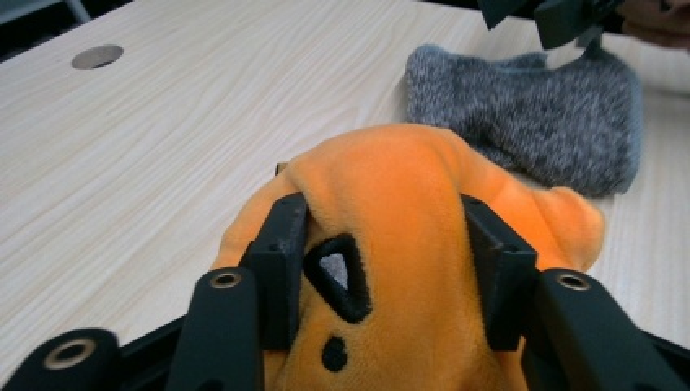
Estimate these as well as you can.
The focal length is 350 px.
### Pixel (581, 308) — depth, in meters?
Around 0.061m.

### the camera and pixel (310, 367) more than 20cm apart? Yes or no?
no

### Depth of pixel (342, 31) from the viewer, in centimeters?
It's 36.5cm away.

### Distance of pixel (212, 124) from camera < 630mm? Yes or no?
yes

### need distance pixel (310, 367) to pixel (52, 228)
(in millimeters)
Approximately 226mm.

